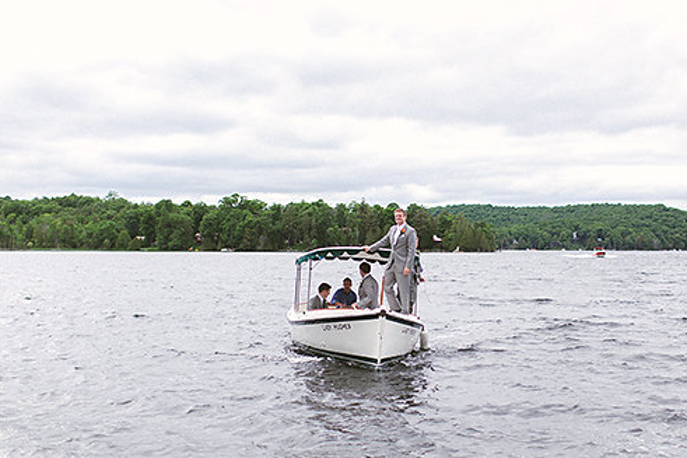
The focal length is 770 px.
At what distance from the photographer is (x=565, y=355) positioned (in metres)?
21.0

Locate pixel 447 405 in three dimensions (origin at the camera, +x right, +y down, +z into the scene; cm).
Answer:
(188, 320, 1387)

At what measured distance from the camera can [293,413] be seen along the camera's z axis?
13231 millimetres

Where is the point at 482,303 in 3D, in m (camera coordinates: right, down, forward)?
(7.71, 4.14, 42.68)

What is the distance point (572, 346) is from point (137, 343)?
13.2 metres

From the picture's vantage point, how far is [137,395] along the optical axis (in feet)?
49.5

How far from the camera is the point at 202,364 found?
63.1ft

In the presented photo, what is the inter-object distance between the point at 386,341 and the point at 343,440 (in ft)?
21.9

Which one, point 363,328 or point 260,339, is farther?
point 260,339

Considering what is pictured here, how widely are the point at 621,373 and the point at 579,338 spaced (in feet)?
25.4

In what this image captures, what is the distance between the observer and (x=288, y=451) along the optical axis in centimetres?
1073

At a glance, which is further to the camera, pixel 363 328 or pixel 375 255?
pixel 375 255

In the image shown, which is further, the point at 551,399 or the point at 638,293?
the point at 638,293

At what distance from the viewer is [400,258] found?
62.9 ft

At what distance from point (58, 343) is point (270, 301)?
20401 mm

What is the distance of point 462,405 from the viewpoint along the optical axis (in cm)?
1385

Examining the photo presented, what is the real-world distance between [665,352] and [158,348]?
14.5 metres

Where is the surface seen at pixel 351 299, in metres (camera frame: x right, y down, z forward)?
(0.23, 1.90, 20.79)

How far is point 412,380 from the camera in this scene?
16617 mm

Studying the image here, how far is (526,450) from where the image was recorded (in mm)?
10691

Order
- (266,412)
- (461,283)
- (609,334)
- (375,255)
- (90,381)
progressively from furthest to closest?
1. (461,283)
2. (609,334)
3. (375,255)
4. (90,381)
5. (266,412)

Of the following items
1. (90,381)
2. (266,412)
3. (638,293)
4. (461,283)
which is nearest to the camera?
(266,412)

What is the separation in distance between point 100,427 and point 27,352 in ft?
34.9
